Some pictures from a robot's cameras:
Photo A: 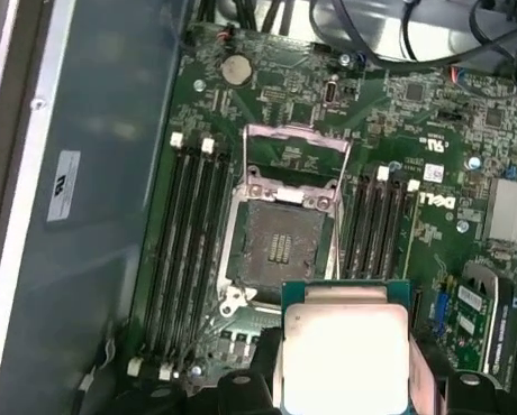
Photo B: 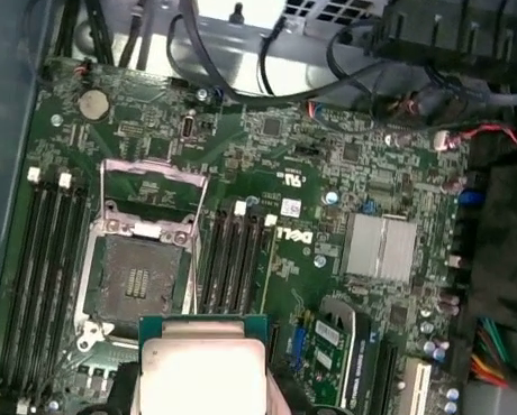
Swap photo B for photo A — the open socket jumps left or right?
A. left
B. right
B
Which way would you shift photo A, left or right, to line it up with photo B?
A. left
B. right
A
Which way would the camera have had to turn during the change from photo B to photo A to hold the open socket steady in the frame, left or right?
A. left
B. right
B
